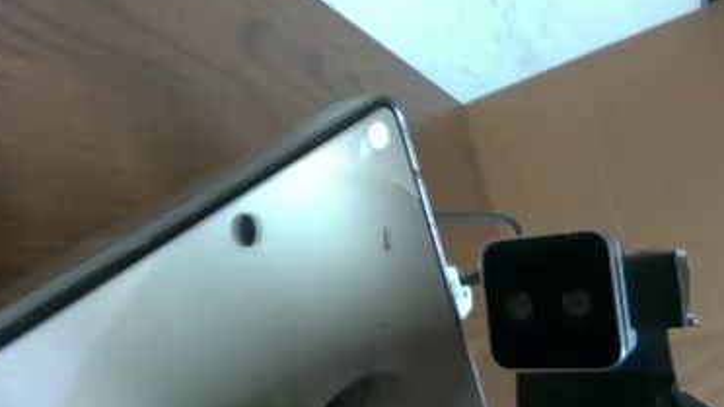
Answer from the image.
Query: Kindly provide the distance between the spot at pixel column 719, row 322 and the spot at pixel column 506, row 102. Give it in inches. Round it. Say it as you would aloud.
Result: Sixteen inches.
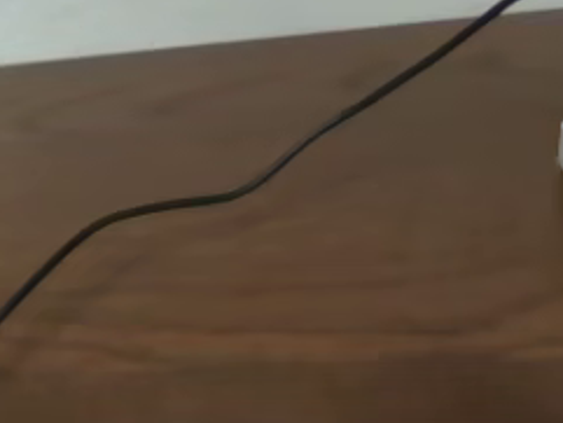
Query: Kindly provide the distance between the spot at pixel column 36, row 12 and the spot at pixel column 473, row 192. Give it in inches. Round it. Say it as you would aloud.
Result: Fifteen inches.
